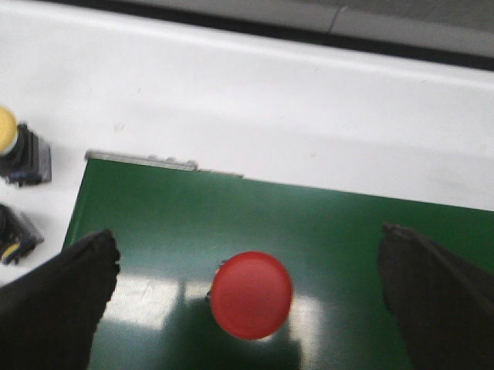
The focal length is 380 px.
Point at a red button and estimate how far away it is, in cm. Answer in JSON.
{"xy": [251, 290], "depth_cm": 17.0}
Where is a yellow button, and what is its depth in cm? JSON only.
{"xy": [8, 119], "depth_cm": 25.6}
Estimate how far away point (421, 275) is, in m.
0.083
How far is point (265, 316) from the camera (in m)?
0.167
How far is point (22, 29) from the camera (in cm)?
36.3
